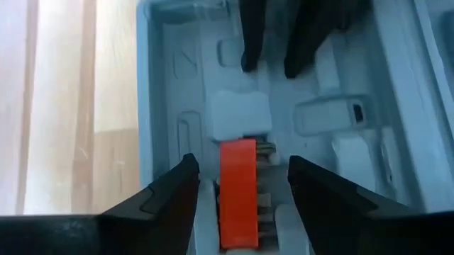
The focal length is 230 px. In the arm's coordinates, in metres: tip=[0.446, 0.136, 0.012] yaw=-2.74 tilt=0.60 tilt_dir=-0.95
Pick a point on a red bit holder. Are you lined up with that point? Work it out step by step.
Red bit holder: at (237, 191)
Where the gripper would land, going straight down: (248, 167)
Gap right in the image ≈ -0.005 m
Gap up in the image ≈ -0.011 m
Image right, in the arm's axes = (cos(yaw), sin(yaw)) = (cos(-2.74), sin(-2.74)) = (-0.920, -0.391)
Image up, in the arm's axes = (-sin(yaw), cos(yaw)) = (0.391, -0.920)
Move = gap right * image right + gap up * image up = -0.005 * (-0.920, -0.391) + (-0.011) * (0.391, -0.920) = (0.000, 0.012) m
New position = tip + move = (0.446, 0.136) + (0.000, 0.012) = (0.446, 0.148) m
Length of the move = sqrt(0.000^2 + 0.012^2) = 0.012 m
Lined up (within 0.02 m)? 0.012 < 0.02, so yes
